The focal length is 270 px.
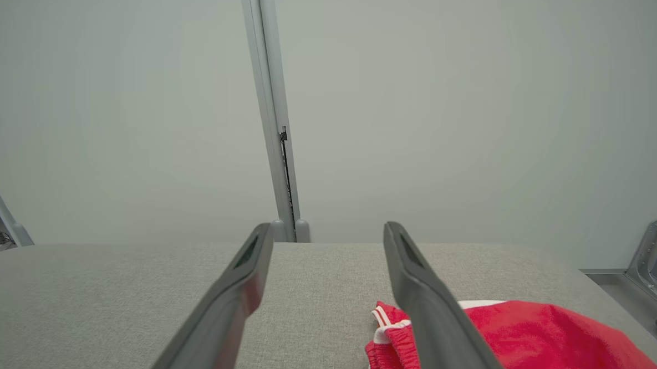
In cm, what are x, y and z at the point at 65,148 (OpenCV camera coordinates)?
(-74.2, -10.2, 72.7)

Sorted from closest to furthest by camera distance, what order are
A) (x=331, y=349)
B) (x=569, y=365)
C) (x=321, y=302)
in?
(x=569, y=365) → (x=331, y=349) → (x=321, y=302)

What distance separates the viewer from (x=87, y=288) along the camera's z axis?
1.209 ft

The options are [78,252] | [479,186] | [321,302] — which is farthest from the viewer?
[479,186]

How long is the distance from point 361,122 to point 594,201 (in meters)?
0.600

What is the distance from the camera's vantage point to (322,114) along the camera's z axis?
642mm

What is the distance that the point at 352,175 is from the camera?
27.32 inches

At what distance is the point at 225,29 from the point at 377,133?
412 millimetres

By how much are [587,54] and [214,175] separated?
88.8cm

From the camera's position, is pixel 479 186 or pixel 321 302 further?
pixel 479 186

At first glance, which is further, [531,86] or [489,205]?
[489,205]

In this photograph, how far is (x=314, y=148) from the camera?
2.222 ft

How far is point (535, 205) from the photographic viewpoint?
0.672 m

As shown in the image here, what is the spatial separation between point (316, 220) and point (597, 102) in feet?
2.266

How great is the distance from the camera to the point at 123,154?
0.725 m

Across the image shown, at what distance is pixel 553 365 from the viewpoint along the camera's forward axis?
7.17 inches

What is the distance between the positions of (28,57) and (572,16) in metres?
1.223

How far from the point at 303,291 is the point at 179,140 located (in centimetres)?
56.8

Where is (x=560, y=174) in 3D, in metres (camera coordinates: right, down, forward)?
(0.543, -0.024, 0.636)

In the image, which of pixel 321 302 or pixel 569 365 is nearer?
pixel 569 365

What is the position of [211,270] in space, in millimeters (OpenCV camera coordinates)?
(-166, 123, 384)

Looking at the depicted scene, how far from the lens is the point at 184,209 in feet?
2.572

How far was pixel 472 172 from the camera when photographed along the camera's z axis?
2.158 feet
